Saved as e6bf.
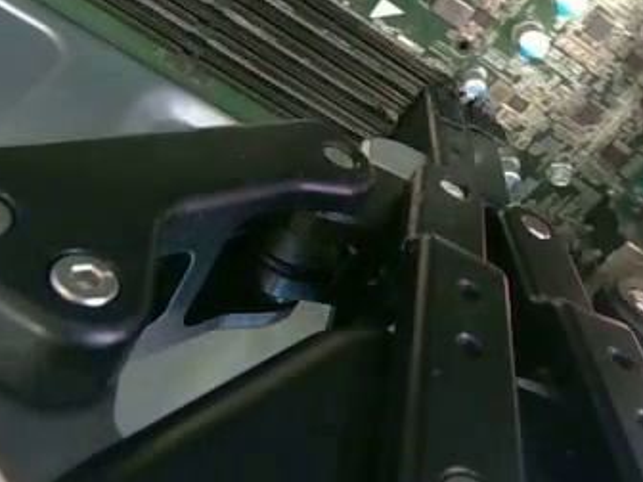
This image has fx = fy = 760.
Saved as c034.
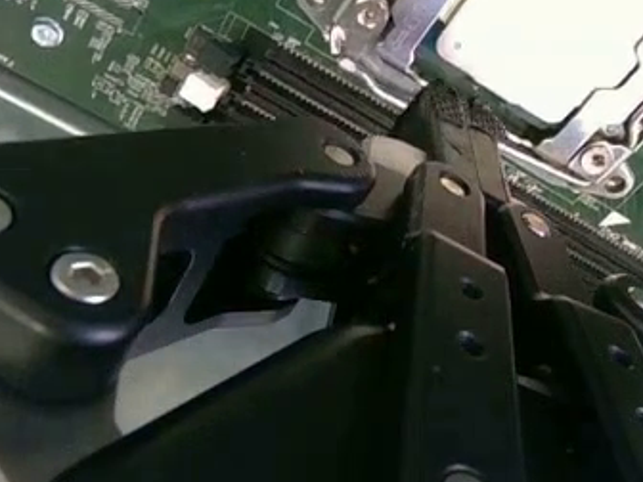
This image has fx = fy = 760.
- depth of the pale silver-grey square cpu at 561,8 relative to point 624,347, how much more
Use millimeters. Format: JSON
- {"result_mm": 69}
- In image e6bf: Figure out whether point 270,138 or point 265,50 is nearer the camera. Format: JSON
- {"result": "point 270,138"}
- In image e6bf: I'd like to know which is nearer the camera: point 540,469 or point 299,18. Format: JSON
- {"result": "point 540,469"}
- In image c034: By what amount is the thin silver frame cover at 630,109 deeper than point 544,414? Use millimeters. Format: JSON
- {"result_mm": 91}
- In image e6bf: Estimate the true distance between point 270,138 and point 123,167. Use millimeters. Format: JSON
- {"result_mm": 24}
